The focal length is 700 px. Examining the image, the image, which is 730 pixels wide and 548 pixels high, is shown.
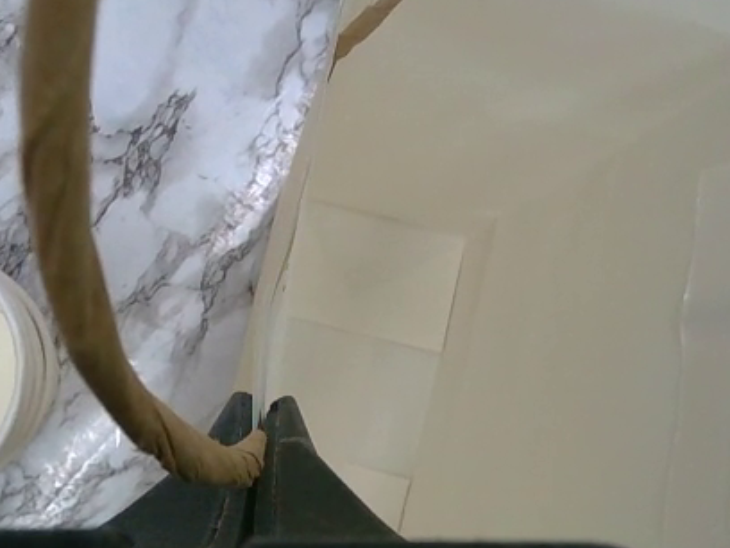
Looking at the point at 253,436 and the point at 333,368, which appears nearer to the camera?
the point at 253,436

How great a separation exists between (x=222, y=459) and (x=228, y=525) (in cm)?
2.2

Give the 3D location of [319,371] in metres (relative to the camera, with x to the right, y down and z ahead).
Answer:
(-0.025, 0.052, 0.368)

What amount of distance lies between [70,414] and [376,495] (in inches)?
6.55

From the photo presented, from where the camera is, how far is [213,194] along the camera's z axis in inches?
15.18

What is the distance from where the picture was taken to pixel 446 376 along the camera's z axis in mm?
365

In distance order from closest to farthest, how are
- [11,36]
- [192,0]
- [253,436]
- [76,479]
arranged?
[253,436]
[76,479]
[11,36]
[192,0]

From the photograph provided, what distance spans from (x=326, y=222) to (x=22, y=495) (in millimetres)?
211

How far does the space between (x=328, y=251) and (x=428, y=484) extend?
5.14 inches

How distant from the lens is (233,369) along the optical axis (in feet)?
1.225

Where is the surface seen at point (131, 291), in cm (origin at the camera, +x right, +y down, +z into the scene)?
(-12.5, 0.9, 36.5)

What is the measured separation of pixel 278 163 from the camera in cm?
39.8

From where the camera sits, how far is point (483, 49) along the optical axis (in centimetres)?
24.5

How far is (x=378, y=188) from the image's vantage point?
35.3cm

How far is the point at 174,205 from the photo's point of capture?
37.9 centimetres

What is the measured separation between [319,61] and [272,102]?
0.038m

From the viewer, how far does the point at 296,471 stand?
0.097 metres

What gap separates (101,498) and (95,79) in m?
0.230

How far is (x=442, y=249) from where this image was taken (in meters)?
0.388

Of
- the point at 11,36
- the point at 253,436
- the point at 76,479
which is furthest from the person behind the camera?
the point at 11,36

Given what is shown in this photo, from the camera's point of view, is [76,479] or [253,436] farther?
[76,479]

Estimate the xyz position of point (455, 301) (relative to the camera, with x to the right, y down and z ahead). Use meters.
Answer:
(0.047, 0.015, 0.379)
